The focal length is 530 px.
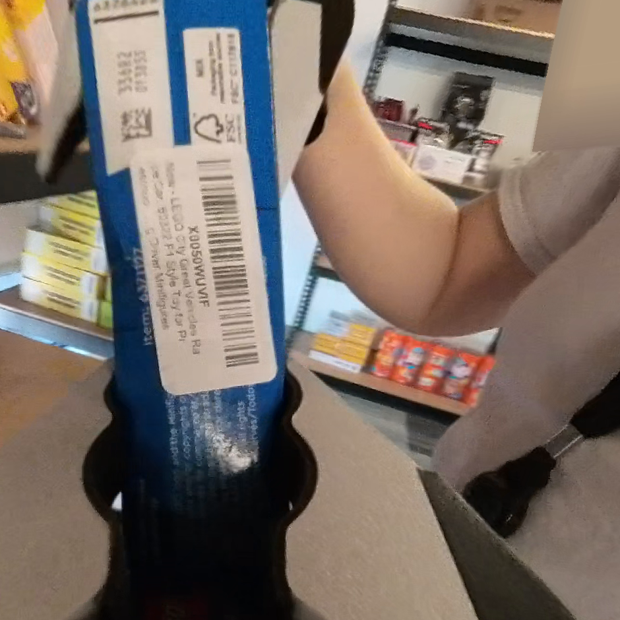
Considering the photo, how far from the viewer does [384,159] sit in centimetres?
39.6

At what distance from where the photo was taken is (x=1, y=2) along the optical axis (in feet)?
2.181

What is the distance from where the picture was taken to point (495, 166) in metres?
3.281

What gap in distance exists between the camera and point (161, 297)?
10.9 cm

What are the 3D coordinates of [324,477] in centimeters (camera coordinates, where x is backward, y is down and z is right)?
(-9.0, 2.9, 0.2)

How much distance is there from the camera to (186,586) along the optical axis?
106 millimetres

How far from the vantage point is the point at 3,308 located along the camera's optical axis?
1392 mm

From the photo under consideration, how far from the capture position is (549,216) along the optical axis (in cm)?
37.7

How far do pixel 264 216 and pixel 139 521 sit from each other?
0.070m

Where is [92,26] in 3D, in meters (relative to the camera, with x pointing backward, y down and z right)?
(-0.109, -0.054, -0.044)

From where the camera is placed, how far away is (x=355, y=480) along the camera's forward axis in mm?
90

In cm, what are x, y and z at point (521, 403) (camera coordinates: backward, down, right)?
(-29.4, 5.2, 10.4)

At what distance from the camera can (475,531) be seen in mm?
83

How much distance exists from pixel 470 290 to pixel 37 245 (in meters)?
1.339
